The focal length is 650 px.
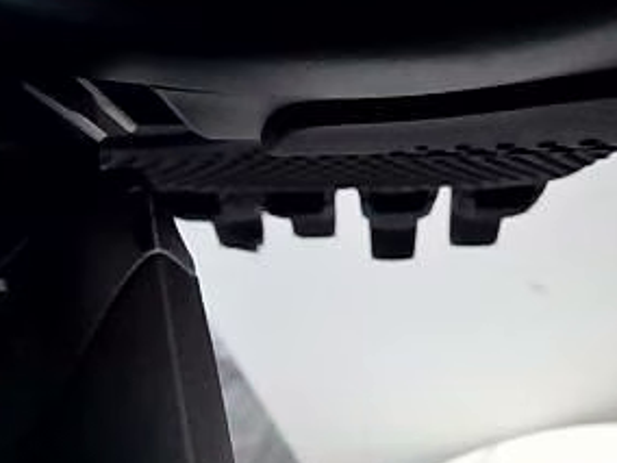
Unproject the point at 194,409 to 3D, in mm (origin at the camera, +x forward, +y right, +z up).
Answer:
(73, -13, -20)

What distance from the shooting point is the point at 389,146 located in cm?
7.5

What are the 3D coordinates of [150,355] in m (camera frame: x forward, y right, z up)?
(0.068, -0.017, -0.013)

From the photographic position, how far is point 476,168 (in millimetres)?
82

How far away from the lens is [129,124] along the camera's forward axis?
6.4 centimetres

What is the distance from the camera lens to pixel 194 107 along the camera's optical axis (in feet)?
0.21

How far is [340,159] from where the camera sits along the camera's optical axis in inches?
3.04

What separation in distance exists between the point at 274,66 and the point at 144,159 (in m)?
0.02

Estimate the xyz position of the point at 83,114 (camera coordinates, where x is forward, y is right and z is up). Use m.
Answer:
(0.062, -0.021, 0.011)

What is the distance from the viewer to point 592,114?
69 mm

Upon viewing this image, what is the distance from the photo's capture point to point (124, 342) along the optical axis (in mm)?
65

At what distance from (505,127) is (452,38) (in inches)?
0.78

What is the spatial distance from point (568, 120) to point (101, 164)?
48mm

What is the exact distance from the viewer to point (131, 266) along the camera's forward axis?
67 millimetres

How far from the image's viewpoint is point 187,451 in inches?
2.76
